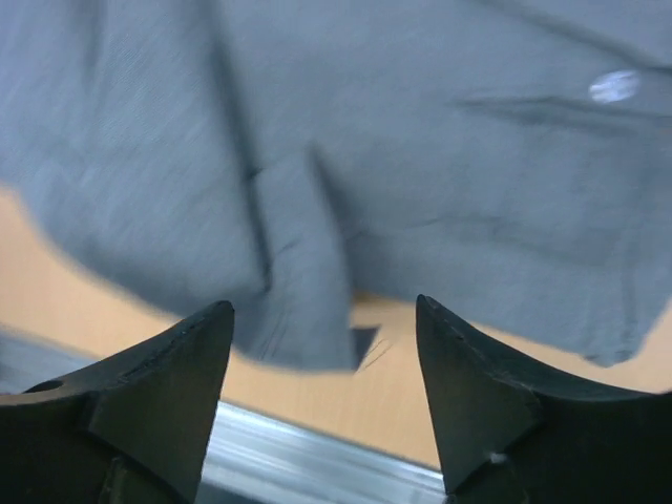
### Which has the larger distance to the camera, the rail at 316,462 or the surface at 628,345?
rail at 316,462

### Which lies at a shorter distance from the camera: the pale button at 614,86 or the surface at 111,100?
pale button at 614,86

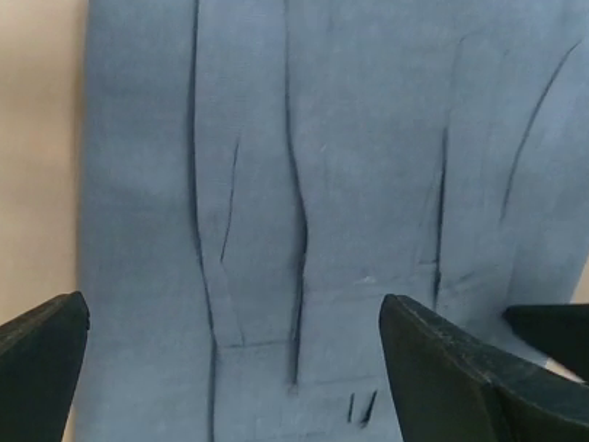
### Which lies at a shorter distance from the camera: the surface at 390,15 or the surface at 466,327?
surface at 390,15

